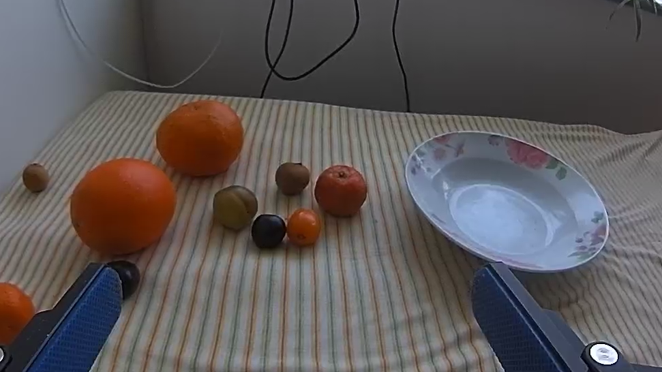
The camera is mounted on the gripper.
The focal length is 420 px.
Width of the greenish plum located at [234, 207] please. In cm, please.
About 3.2 cm.
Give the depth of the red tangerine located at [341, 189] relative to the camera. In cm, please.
It's roughly 30.6 cm from the lens.
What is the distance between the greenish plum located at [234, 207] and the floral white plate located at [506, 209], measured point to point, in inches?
I get 8.9 in.
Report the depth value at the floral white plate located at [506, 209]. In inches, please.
Around 12.6 in.
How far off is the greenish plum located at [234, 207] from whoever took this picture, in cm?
The depth is 29.3 cm.
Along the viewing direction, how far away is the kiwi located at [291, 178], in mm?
Maybe 332 mm.
